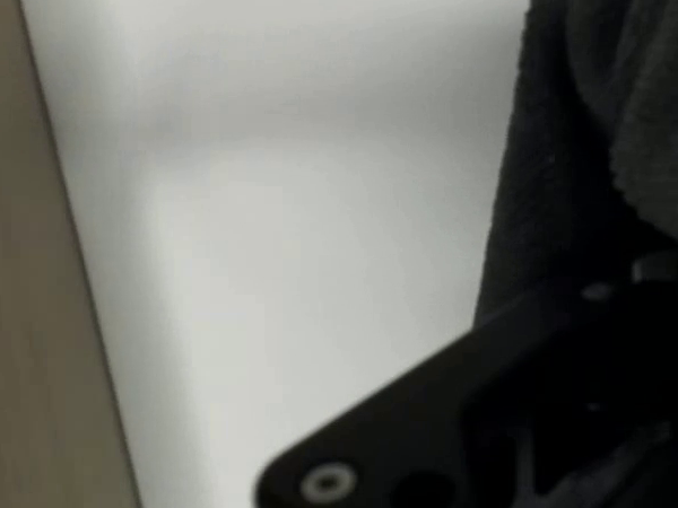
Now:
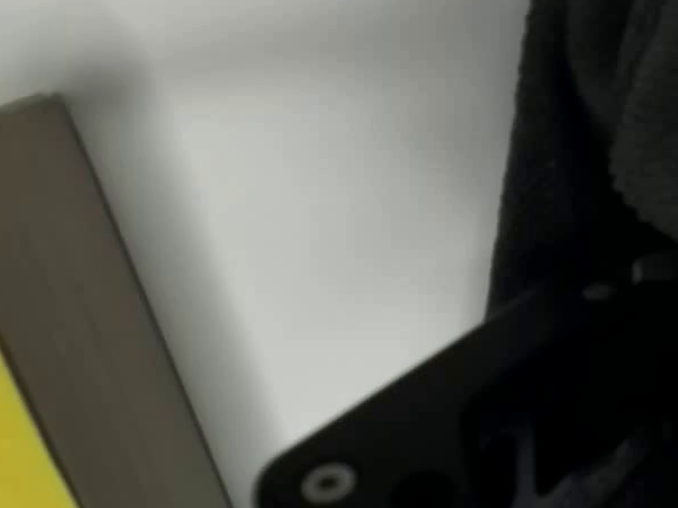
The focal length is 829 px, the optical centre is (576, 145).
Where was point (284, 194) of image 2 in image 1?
[200, 40]
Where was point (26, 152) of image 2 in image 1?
out of view
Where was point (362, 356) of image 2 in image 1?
[257, 216]
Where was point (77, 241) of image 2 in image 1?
out of view
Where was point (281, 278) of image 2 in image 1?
[187, 125]
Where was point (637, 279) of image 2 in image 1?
on the gripper
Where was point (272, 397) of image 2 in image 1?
[163, 246]
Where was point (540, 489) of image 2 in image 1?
on the gripper
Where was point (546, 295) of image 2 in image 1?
on the gripper
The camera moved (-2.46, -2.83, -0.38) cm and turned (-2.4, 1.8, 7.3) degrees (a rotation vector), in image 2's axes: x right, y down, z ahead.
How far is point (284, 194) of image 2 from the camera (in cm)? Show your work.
Match in image 1: (200, 40)
Lens distortion: small
With the camera's turn undone = (200, 40) rotated by (2.4, -1.8, -7.3) degrees = (153, 54)
Parallax in y = 54 − 194 = -140 px
Pixels from centre = 54 − 145 = -91 px
Depth = (focal length × move down − pixels from centre × move ahead) / parallax = (829 × (-2.83) − (-91) × (-0.38)) / (-140) = (-2346.07 − 34.58) / (-140) = -2380.65 / (-140) = 17.0 cm
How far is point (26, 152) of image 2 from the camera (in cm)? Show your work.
Match in image 1: out of view, so can't triangulate
Estimated depth ≈ 14.6 cm
